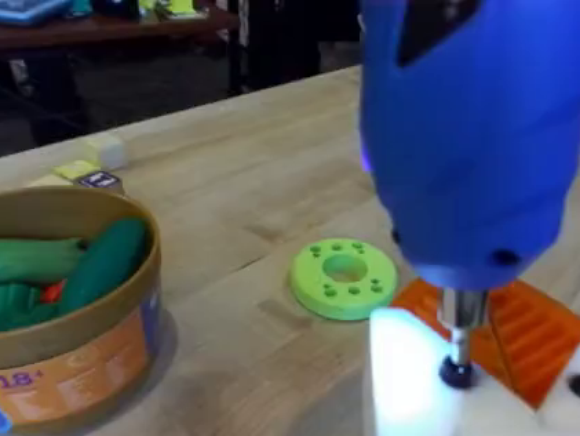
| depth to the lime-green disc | 432 millimeters |
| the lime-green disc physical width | 88 millimeters |
